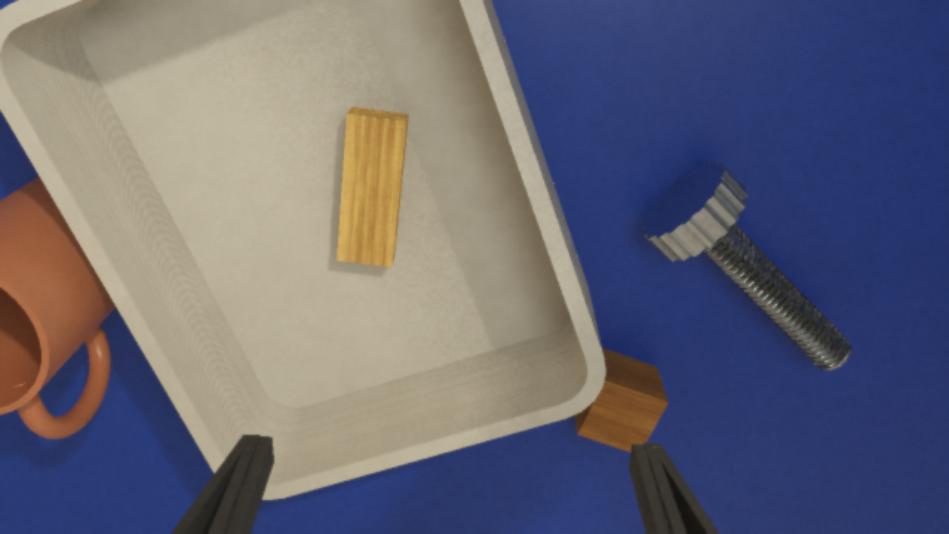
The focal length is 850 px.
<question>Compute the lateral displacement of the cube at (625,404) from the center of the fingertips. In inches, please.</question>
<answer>Probably 3 inches to the right.</answer>
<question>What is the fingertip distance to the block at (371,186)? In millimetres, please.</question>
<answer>Close to 268 millimetres.</answer>
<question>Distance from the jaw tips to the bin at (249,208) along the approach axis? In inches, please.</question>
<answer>Looks like 11 inches.</answer>
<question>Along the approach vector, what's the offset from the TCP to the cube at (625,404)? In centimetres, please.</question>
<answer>Roughly 24 centimetres ahead of the tips.</answer>
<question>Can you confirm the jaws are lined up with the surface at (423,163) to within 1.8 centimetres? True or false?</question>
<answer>False.</answer>
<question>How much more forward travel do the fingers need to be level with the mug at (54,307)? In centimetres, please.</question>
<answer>Estimated 19 centimetres.</answer>
